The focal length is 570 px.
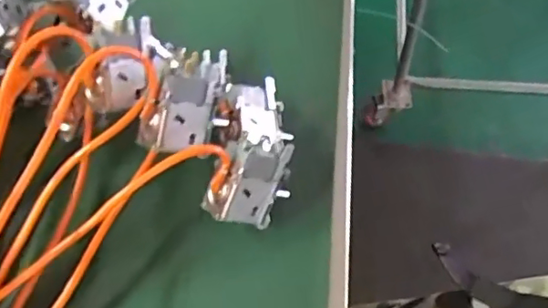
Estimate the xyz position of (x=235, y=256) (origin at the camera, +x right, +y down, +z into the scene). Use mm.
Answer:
(-24, 64, 358)

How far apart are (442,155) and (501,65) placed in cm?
29.9

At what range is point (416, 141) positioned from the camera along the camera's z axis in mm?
1358

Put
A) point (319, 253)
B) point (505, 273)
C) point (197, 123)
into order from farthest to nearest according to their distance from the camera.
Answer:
1. point (505, 273)
2. point (319, 253)
3. point (197, 123)

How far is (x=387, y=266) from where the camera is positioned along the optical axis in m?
1.356

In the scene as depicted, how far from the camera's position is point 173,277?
0.346 m

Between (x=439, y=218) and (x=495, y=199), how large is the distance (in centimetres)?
13.4

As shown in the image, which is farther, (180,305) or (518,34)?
(518,34)

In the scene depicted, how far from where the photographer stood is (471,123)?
4.443 feet

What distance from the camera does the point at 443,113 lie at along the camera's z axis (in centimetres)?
135.5

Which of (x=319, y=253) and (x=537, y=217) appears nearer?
(x=319, y=253)

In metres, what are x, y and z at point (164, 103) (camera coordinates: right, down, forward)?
(-0.061, -0.028, 0.316)

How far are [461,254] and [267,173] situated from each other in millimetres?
1115

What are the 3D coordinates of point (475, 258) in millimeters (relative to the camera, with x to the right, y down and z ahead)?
(463, 240, 1335)

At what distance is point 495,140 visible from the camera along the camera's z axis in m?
1.347

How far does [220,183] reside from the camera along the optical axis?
0.335 metres

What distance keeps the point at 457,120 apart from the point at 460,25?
267mm

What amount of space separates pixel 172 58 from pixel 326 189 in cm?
14.1

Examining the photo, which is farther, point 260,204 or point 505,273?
point 505,273

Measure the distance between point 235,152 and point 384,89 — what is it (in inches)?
40.72

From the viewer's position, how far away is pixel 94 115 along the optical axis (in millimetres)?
339

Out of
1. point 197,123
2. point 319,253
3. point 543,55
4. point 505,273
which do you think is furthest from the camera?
point 543,55

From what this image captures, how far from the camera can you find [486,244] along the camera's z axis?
4.395ft
